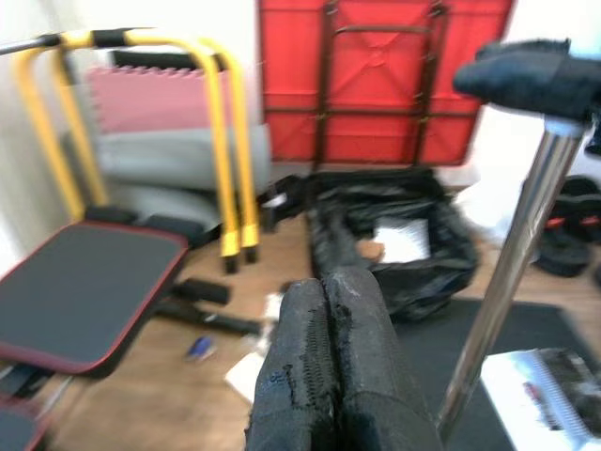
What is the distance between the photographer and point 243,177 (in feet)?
4.15

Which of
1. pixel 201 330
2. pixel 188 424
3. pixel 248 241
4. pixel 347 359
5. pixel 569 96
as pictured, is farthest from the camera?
pixel 248 241

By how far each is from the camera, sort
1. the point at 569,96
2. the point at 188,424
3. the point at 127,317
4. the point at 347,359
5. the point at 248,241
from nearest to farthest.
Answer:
the point at 347,359 → the point at 569,96 → the point at 127,317 → the point at 188,424 → the point at 248,241

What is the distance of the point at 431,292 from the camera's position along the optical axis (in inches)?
40.62

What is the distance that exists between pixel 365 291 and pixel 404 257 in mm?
1061

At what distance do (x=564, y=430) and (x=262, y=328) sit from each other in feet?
2.43

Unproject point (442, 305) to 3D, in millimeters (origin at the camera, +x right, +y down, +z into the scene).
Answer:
(391, 228, 1063)

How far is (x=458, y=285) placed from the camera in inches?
40.57

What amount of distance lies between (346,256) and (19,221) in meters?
0.97

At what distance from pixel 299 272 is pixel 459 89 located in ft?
3.56

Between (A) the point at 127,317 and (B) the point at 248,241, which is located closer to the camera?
(A) the point at 127,317

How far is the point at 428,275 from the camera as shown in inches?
40.31

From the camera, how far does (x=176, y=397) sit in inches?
35.96

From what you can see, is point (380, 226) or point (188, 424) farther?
point (380, 226)

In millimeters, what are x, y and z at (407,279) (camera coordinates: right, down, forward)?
(280, 149, 1023)

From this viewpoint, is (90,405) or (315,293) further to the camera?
(90,405)

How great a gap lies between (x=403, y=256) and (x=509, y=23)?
808mm

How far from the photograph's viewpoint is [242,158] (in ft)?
4.01

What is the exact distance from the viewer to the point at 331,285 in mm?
87

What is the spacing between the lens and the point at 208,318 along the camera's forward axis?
1056 mm

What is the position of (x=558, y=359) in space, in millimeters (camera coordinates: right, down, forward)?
(640, 339, 949)

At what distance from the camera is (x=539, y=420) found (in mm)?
846

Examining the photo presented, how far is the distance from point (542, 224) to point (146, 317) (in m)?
0.57
